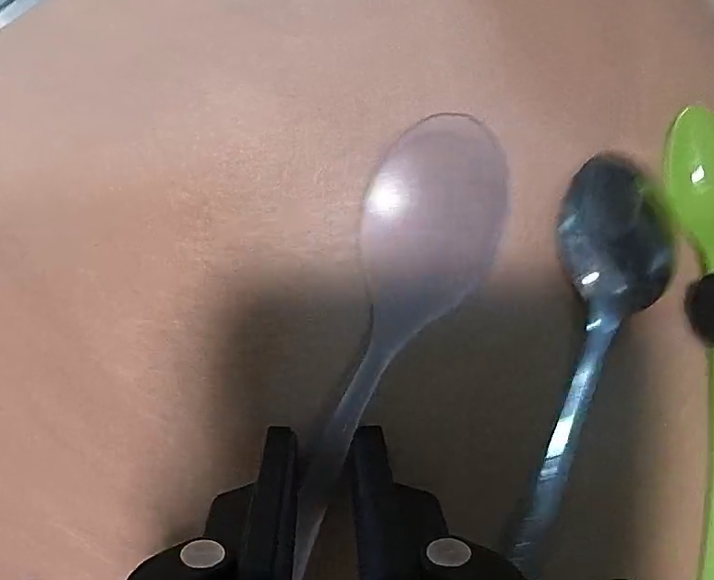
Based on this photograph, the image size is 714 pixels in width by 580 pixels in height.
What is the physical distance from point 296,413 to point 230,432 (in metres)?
0.016

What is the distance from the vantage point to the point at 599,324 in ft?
0.436

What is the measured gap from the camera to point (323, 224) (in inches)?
5.52

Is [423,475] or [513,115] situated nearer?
[423,475]

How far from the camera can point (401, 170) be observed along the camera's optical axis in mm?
143

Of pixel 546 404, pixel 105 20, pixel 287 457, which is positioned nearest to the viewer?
pixel 287 457

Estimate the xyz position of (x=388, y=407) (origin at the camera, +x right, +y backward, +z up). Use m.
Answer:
(0.007, -0.130, -0.027)

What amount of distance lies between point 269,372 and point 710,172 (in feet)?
0.427

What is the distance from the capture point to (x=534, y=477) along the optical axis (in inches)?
4.94

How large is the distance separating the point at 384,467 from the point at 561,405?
2.03 inches

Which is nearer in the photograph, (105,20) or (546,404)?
(546,404)

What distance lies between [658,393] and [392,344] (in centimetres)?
7.1

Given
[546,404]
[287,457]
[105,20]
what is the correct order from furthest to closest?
1. [105,20]
2. [546,404]
3. [287,457]

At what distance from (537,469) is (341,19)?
0.135m

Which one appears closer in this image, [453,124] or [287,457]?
[287,457]

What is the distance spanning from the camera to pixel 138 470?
126mm

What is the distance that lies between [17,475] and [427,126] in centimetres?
14.5

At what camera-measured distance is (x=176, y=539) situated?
4.82 inches

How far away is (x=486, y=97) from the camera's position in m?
0.150

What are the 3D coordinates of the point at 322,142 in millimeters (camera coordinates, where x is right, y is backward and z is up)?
(-9, -146, 39)

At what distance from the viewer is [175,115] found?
148 millimetres

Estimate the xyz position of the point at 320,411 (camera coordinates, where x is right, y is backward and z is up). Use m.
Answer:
(-0.008, -0.130, -0.028)

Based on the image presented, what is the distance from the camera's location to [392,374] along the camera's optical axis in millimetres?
132
